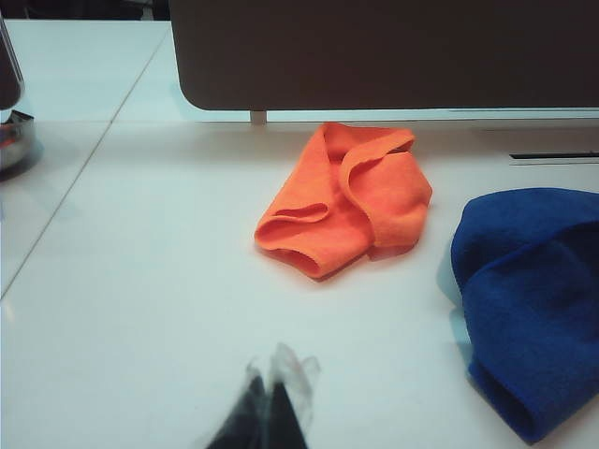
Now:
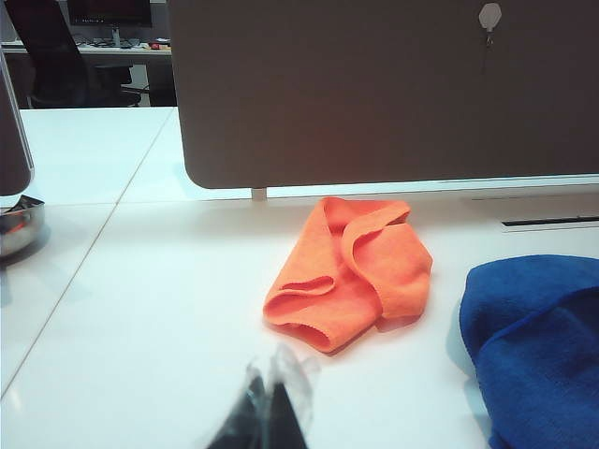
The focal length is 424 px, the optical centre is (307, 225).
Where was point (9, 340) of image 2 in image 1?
[2, 255]
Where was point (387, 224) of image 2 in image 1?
[388, 152]
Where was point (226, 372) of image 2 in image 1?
[216, 293]
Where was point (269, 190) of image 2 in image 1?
[268, 113]
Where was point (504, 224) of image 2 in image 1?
[512, 156]
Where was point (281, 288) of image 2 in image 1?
[274, 214]
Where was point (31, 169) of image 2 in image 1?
[20, 82]
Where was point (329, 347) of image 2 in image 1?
[319, 273]
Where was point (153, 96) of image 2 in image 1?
[155, 10]
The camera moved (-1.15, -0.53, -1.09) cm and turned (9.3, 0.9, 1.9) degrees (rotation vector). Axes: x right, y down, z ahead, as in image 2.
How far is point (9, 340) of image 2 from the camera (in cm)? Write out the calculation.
Same point in image 1: (2, 255)
Lens distortion: small
Corrected for the turn = (2, 255) rotated by (-9.3, -0.9, -1.9) degrees = (-14, 337)
Shift in x = -14 - 9 = -23 px
Pixels from centre = -14 - 307 = -321 px
Depth = (focal length · move right - pixels from centre · move ahead) / shift = (424 · (-1.15) - (-321) · (-1.09)) / (-23) = (-487.6 - 349.89) / (-23) = -837.49 / (-23) = 36.4 cm
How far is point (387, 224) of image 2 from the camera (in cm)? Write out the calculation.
Same point in image 1: (388, 152)
Lens distortion: small
Corrected for the turn = (388, 152) rotated by (-9.3, -0.9, -1.9) degrees = (379, 219)
Shift in x = 379 - 387 = -8 px, too small to triangulate
Estimated depth ≈ 48.4 cm
